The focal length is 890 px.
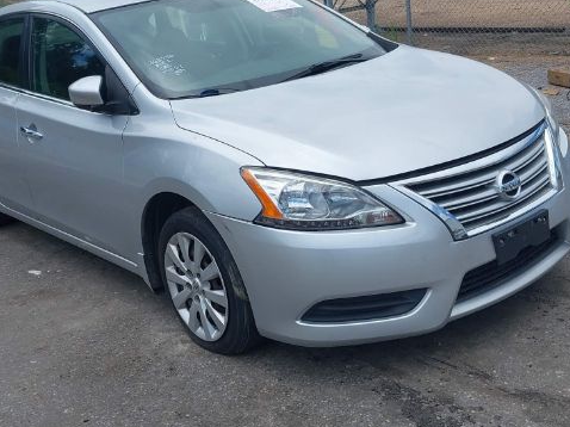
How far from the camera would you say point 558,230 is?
4179mm

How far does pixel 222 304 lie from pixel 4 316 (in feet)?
5.37

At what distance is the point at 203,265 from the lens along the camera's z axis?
412cm

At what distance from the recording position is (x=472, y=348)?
4030 millimetres

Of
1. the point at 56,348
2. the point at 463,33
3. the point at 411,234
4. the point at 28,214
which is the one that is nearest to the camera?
the point at 411,234

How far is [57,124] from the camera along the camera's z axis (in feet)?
16.3

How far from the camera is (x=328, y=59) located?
491cm

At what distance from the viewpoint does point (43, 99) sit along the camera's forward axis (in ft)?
16.9

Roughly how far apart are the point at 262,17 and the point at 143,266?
5.48ft

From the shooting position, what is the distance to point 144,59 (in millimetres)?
4632

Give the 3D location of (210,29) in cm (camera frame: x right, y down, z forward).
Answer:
(-42, -104, 497)

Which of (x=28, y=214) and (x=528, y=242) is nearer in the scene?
(x=528, y=242)

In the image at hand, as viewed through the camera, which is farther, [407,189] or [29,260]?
[29,260]

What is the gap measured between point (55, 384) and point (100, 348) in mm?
374

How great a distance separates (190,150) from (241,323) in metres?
0.80

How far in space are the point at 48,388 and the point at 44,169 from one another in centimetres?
151

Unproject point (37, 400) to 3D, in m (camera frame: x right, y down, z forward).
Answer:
(-1.11, 0.84, 4.04)

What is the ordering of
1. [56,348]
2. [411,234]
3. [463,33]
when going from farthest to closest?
[463,33] → [56,348] → [411,234]

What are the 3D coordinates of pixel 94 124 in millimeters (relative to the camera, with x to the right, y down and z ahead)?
(-997, -465, 4633)

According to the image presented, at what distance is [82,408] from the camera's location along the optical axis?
154 inches

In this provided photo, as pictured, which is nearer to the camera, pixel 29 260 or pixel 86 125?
pixel 86 125

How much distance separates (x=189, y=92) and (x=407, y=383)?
1757mm

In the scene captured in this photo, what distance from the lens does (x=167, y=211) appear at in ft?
14.3
